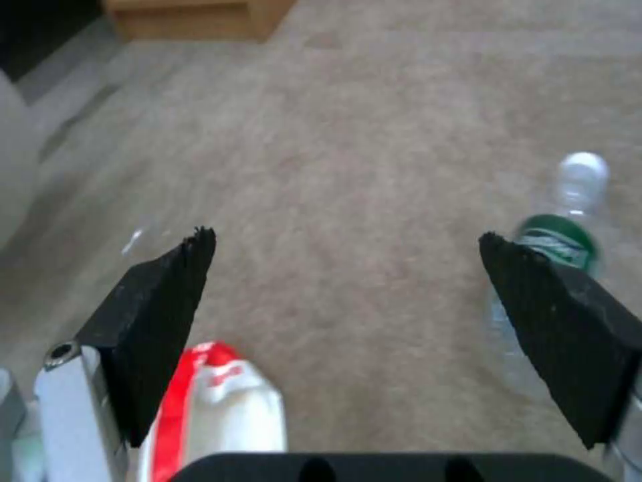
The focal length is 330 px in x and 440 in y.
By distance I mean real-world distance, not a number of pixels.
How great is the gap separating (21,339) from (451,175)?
48.3cm

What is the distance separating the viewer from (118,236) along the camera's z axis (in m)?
0.408

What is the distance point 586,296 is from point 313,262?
0.857 feet

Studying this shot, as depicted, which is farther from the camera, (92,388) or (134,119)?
(134,119)

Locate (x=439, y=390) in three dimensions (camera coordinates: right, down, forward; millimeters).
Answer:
(88, 82, 242)

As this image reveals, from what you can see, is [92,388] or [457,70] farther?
[457,70]

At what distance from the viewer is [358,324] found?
0.288 metres

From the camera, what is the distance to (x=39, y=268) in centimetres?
40.4

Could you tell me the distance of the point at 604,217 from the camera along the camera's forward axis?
293mm

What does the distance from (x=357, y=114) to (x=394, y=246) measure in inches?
7.24

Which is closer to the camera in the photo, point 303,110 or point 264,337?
point 264,337

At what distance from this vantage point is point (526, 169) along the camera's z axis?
0.340m

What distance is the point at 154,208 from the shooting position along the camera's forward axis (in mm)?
424

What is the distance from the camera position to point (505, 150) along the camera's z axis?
1.180ft

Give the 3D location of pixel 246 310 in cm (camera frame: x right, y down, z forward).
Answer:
(-7.2, 4.8, 31.5)

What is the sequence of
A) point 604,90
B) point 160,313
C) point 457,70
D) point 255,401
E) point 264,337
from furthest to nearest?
point 457,70 → point 604,90 → point 264,337 → point 255,401 → point 160,313

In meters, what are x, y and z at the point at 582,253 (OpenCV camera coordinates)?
(0.175, 0.005, 0.217)

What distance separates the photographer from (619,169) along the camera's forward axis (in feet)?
1.038

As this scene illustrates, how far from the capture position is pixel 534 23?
47.4 cm

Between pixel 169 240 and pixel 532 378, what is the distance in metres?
0.373

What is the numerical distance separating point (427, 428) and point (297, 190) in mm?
241

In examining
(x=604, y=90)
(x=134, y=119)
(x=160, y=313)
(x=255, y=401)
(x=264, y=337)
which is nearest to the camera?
(x=160, y=313)

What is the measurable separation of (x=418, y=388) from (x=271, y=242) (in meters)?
0.187
